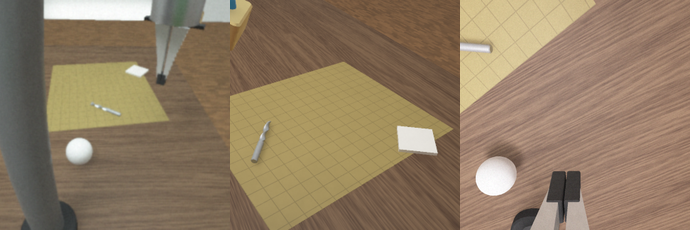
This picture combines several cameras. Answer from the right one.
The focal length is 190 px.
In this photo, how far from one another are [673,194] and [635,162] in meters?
0.10

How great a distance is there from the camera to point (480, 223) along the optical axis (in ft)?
1.28

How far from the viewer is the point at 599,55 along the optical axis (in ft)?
0.82

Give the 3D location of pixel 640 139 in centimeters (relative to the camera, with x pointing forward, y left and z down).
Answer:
(29.9, -10.1, 3.9)

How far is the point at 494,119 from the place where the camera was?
0.967 ft

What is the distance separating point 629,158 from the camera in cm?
31.3

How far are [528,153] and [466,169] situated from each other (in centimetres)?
11.2

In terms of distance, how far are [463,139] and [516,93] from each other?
121mm

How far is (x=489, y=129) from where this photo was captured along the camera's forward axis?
30.3 cm

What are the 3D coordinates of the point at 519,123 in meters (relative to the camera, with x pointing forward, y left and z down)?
(0.296, 0.084, 0.013)

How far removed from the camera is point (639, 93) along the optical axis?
0.27 metres

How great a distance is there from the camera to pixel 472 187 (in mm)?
352

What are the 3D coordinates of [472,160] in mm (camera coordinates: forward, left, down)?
(328, 167, 75)

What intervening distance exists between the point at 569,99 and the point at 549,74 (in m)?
0.04

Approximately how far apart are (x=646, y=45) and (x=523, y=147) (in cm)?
23.2

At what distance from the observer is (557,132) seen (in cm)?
29.9

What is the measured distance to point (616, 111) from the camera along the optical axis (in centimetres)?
28.1
